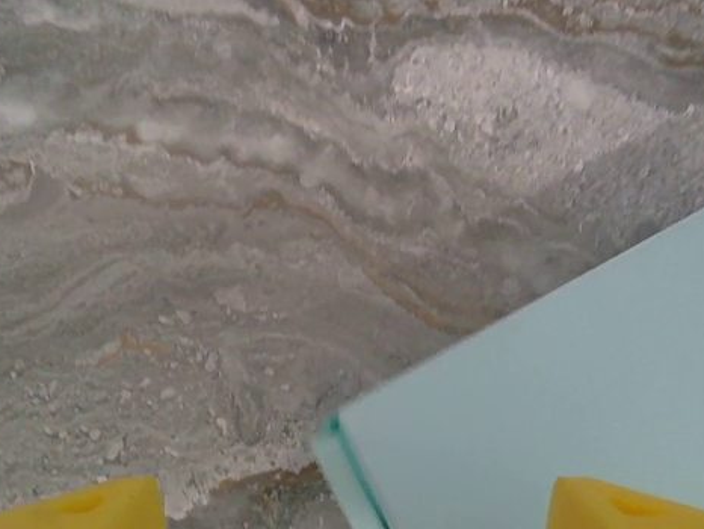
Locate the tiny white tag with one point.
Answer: Tiny white tag not found.
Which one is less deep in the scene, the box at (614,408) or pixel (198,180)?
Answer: The box at (614,408).
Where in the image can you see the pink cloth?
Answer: No pink cloth visible.
